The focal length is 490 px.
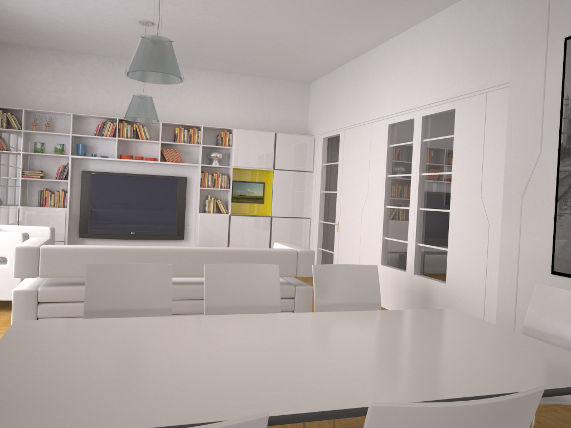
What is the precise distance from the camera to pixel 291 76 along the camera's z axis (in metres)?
8.78

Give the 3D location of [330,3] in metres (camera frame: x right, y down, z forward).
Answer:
(0.50, -2.19, 5.41)

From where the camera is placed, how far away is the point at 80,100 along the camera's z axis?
798 centimetres

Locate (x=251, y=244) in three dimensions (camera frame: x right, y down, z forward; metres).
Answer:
(-0.59, 0.70, 8.54)

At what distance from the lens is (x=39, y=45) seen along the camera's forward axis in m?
7.61

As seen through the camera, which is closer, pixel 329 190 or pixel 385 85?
pixel 385 85

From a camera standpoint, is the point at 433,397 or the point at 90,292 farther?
the point at 90,292

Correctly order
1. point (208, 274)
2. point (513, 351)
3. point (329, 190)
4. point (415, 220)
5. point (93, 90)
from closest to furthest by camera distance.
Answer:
point (513, 351)
point (208, 274)
point (415, 220)
point (93, 90)
point (329, 190)

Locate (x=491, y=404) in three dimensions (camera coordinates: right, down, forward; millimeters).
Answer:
(461, 450, 1105)

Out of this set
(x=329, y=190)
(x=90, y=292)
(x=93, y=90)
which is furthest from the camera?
(x=329, y=190)

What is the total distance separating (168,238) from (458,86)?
5.26 meters

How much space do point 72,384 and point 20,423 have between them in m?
0.28

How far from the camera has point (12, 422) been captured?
1310 millimetres

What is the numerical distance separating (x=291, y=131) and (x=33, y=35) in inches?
173

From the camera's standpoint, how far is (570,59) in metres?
3.65

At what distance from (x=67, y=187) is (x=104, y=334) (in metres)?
6.38

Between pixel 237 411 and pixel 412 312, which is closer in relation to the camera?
pixel 237 411

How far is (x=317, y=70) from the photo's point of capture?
8.27 meters

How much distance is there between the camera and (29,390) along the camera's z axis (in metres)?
1.52

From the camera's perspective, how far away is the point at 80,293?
4.15 meters

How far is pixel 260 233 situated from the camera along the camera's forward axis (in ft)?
28.2

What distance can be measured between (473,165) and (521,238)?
1.07 meters

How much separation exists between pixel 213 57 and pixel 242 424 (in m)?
7.43
